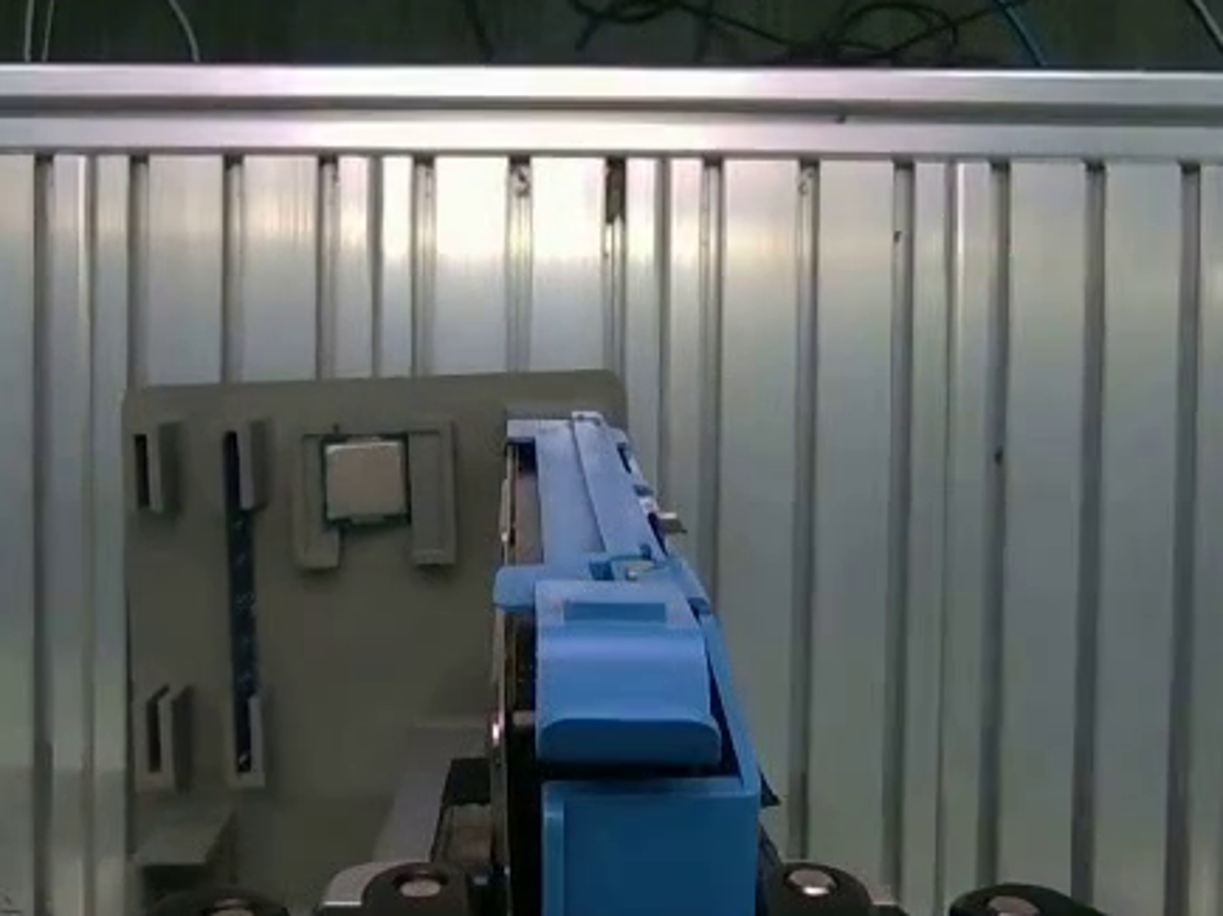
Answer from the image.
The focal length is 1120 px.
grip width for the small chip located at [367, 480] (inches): 1.3
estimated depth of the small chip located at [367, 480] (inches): 17.7
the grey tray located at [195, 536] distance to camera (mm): 460
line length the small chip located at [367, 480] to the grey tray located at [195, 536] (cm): 7.7
